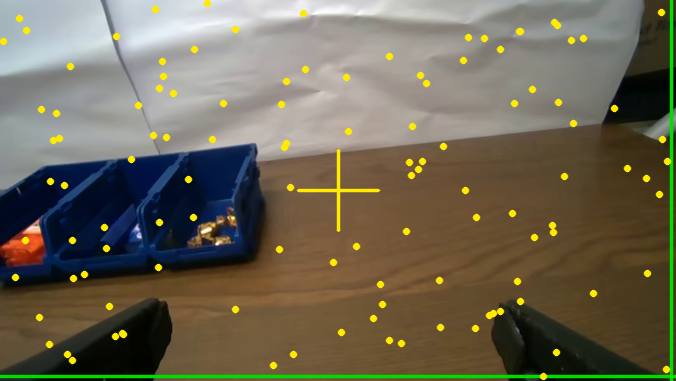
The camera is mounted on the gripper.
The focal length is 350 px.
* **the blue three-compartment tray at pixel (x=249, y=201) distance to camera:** 15.6 inches
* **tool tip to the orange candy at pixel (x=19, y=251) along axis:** 8.7 inches
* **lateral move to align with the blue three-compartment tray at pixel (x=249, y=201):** Left 4.2 inches
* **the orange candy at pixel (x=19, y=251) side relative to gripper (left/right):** Left
